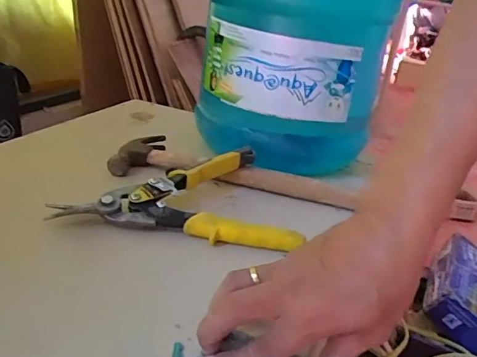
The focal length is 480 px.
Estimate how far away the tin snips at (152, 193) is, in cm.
51.9
